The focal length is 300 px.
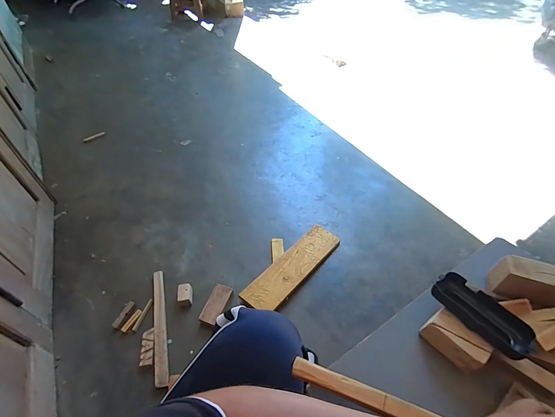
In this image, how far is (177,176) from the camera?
136.9 centimetres

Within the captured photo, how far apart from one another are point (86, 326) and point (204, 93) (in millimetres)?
1499

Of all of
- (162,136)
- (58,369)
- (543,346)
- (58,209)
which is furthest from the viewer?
(162,136)

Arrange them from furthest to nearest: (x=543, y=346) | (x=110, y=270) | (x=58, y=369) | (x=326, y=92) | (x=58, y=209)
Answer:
(x=326, y=92) > (x=58, y=209) > (x=110, y=270) > (x=58, y=369) > (x=543, y=346)

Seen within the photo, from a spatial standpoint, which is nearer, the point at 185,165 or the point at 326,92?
the point at 185,165

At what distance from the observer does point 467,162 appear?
73.33 inches

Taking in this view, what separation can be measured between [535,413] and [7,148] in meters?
1.412

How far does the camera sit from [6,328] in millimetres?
702

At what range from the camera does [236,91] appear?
1956mm

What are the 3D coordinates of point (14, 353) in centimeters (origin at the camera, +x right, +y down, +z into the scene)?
(-61.8, 34.2, 70.2)

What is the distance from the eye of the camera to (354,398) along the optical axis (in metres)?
0.313

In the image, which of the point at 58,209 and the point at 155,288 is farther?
the point at 58,209

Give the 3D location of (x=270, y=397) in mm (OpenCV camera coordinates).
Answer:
(-7, 179, 283)

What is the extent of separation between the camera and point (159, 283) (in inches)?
38.71

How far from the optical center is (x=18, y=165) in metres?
1.034

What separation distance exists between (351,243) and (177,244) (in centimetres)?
65.4

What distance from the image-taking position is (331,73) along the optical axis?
89.39 inches

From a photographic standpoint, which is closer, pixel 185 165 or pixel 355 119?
pixel 185 165

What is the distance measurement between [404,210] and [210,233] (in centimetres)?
81.1

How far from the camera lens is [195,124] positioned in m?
1.652

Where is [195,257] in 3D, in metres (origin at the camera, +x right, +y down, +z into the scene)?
(-0.293, 0.176, 1.069)

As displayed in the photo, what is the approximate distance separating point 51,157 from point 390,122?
2019 mm

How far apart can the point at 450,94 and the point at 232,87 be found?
5.069 feet
